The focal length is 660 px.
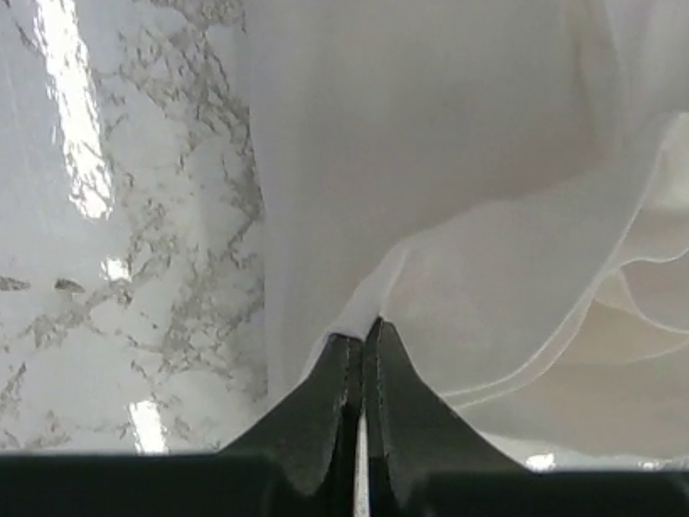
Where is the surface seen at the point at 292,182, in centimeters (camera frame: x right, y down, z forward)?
(-1.8, -2.6, 22.6)

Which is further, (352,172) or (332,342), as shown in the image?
(352,172)

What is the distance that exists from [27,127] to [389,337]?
139 mm

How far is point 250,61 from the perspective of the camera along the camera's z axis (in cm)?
20.3

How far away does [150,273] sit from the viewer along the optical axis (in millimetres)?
234

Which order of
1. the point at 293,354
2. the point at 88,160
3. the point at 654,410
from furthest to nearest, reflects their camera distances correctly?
1. the point at 293,354
2. the point at 88,160
3. the point at 654,410

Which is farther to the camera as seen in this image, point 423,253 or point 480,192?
point 480,192

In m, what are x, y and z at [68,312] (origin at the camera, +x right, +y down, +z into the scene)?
(-0.097, 0.019, 0.236)

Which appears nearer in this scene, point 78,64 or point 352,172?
point 78,64

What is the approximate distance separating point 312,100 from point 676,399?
0.465 feet

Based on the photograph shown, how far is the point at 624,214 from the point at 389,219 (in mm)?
92

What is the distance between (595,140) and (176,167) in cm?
14.7

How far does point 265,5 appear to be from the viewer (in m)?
0.196

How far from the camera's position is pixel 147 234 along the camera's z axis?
0.227 m

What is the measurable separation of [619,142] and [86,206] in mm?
186

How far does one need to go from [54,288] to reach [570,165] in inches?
7.31

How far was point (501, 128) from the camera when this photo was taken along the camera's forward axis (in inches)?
8.82

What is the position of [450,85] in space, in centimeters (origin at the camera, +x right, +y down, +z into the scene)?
(3.5, -5.7, 21.4)

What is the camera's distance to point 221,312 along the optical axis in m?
0.249

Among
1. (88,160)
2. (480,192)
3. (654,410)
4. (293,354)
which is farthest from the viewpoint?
(293,354)

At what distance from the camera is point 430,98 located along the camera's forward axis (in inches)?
8.49

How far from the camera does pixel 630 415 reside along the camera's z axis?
7.17 inches

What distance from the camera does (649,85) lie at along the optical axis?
229 mm
